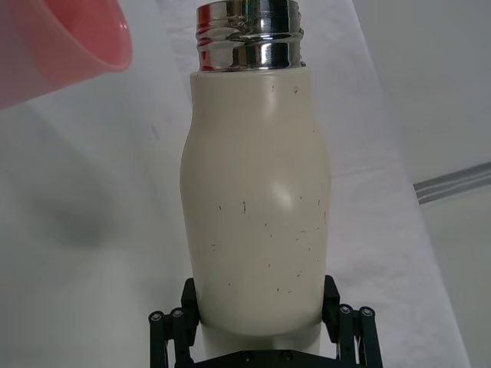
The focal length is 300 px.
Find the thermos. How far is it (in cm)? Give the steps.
Location: (256, 207)
Edge pixels: (180, 169), (329, 169)
Size in pixels = 329 - 180 = 149 px
Physical size: about 6.0 cm
Distance from the camera = focal length * physical size / size in pixels = 300 * 6.0 / 149 = 12.1 cm
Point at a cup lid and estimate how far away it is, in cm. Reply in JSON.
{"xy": [54, 46], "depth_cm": 10.9}
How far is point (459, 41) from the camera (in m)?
0.67
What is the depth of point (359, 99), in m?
0.52
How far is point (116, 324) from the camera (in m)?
0.20
